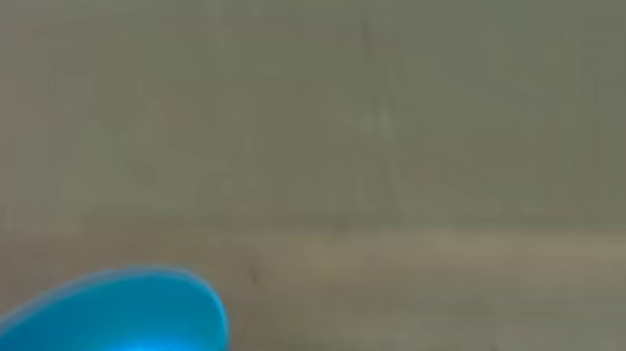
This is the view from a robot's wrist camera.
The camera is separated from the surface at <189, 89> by 0.633 m.
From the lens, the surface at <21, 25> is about 0.672 m away.
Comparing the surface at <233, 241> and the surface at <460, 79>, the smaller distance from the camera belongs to the surface at <460, 79>.
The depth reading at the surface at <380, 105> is 0.563 m.
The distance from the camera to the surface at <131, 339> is 0.463 m.
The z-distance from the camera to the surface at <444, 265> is 0.557 m.
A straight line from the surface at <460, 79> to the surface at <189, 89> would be 0.259 m long.
